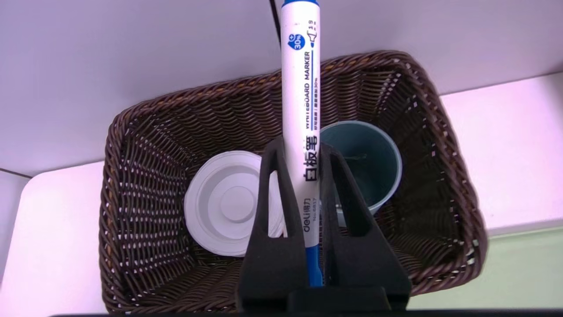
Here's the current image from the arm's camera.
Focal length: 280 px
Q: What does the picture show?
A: A black gripper holds a whiteboard marker above a dark brown woven basket with a white dish and a blue-green cup inside.
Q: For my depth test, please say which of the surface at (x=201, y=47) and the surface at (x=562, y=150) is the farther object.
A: The surface at (x=562, y=150).
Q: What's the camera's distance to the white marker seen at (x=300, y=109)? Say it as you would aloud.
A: Twelve centimetres.
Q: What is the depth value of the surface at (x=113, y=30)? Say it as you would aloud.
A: Twenty centimetres.
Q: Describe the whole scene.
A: A dark brown woven basket sits on a white surface against a pale wall, with a round white dish and a blue-green cup inside it. In front of the camera, a black gripper holds a white and blue whiteboard marker upright in the view. A pale green area is visible at the lower right.
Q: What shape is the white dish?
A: The white dish is round.
